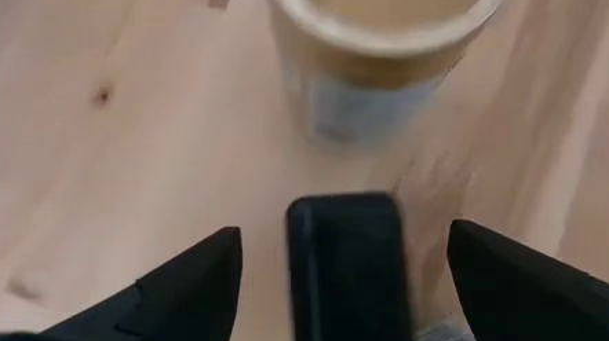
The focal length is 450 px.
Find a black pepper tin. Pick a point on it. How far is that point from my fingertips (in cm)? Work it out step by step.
Where the fingertips would meet: pixel (342, 245), depth ~ 11.0 cm
Black pepper tin: pixel (346, 294), depth ~ 11.4 cm
Ahead = object depth - fingertip depth = 11.4 - 11.0 = 0.4 cm
Right of the fingertips ~ 0.1 cm
Down from the fingertips ~ 1.4 cm
Distance = sqrt(ahead**2 + right**2 + down**2) = sqrt(0.4**2 + 0.1**2 + 1.4**2) = 1.5 cm
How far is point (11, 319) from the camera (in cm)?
19.6
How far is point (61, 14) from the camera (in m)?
0.22
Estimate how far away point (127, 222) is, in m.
0.20
